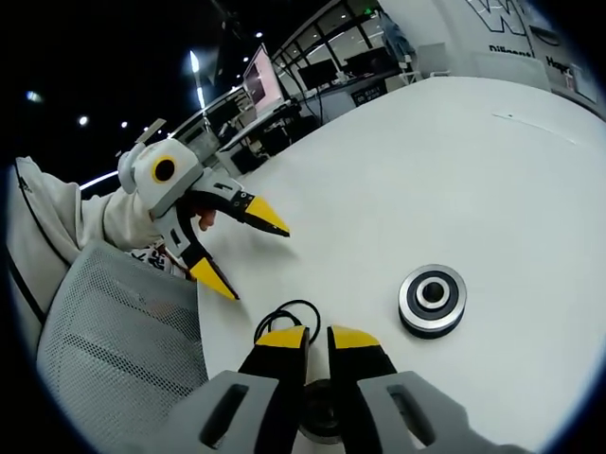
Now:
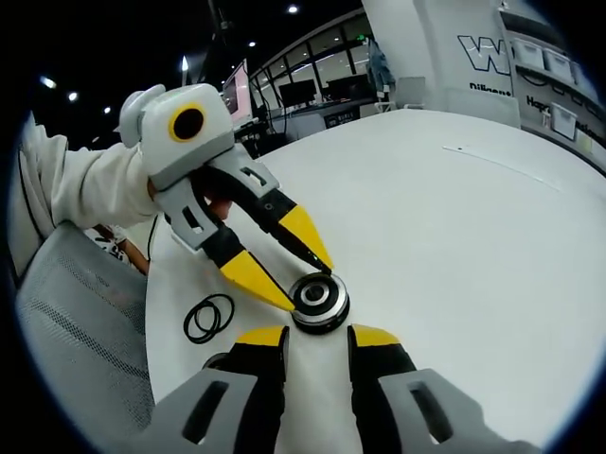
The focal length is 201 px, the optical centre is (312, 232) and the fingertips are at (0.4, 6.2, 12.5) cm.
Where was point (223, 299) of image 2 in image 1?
[302, 305]
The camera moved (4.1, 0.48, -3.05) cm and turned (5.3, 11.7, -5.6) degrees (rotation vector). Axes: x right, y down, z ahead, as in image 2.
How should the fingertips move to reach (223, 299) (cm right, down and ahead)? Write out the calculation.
Match in image 1: (302, 305)
Lens distortion: too large to triangulate
Depth by eye ≈ 16.9 cm
Right of the camera ≈ -8.3 cm
Down from the camera ≈ 6.3 cm
Offset = (right, down, depth) - fingertips = (-8.3, 6.3, 16.9) - (0.4, 6.2, 12.5) = (-8.7, 0.1, 4.4) cm
Between the fingers? no
